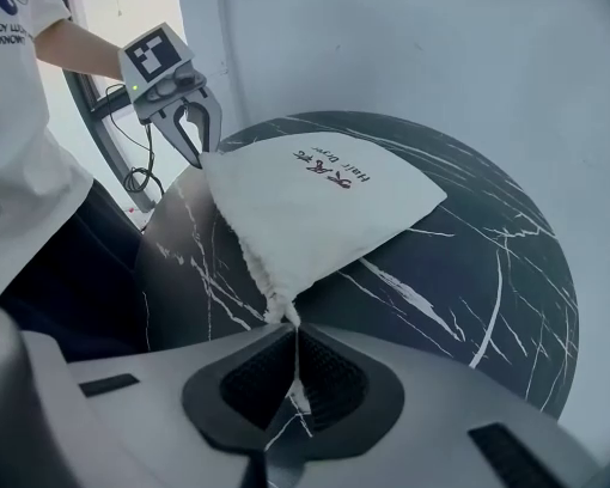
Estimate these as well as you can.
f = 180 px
what is distance between pixel (x=441, y=203) and pixel (x=196, y=242)
[centimetres] 34.3 cm
Need depth of pixel (x=196, y=242) from the camera. [centimetres] 19.3 cm
closer one? pixel (x=422, y=305) / pixel (x=203, y=199) pixel (x=422, y=305)
Along the viewing direction, how far away is pixel (x=191, y=80)? [centimetres] 15.5 cm
